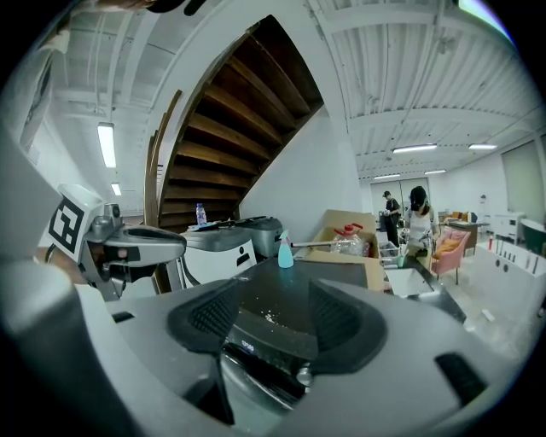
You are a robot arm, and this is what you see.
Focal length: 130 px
Based on this photo, what's the distance between the spot at [167, 202] and the spot at [280, 284]? I need it in metres. 1.66 m
Is the distance from the camera to the spot at [280, 284] greater than the distance to the spot at [309, 140]? no
Measure the spot at [333, 222] to the spot at [339, 253], straight line. I need it in metres. 0.58 m
Checking: how far is the spot at [212, 133] from my camera right now? I need it in metres. 0.97 m
how far away is the spot at [372, 198] from the camera in this shot
I need it in metres. 4.92 m
The spot at [339, 253] nearer to the lens than the spot at [167, 202]? yes
Could you estimate how far the spot at [333, 222] is from the camera? I need it in metres. 1.37 m
I'm wondering how far the spot at [309, 140] is from the spot at [372, 198]. I need it in metres. 5.28 m
